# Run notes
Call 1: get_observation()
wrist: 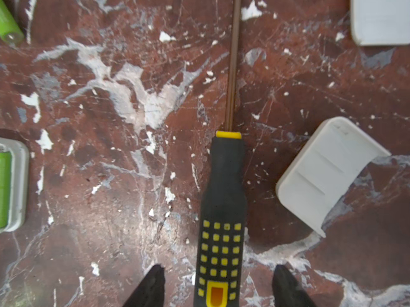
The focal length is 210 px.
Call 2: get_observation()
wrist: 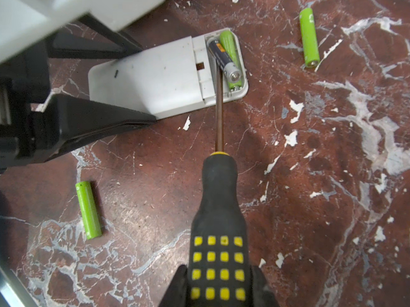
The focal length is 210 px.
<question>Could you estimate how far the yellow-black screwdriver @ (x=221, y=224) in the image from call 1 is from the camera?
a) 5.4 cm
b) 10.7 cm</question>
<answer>b</answer>
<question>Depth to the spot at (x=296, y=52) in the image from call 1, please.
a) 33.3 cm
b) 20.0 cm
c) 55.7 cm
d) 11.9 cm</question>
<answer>d</answer>
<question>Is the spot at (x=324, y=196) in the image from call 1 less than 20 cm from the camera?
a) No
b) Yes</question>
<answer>b</answer>
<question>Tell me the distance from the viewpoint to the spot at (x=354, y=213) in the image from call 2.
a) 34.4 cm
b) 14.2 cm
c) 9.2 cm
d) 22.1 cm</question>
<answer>b</answer>
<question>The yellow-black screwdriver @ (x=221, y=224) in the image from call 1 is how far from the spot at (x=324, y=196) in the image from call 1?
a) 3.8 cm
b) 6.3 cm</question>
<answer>b</answer>
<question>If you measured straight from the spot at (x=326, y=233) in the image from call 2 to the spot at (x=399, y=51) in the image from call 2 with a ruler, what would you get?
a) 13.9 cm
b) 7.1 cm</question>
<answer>a</answer>
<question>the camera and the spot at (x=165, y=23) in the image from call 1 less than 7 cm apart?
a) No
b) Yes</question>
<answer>a</answer>
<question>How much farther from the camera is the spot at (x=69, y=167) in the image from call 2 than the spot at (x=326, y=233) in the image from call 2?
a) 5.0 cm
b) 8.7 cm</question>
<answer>a</answer>
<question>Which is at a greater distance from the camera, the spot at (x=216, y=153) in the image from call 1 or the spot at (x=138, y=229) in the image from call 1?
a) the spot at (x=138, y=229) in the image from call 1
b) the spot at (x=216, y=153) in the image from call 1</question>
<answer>a</answer>
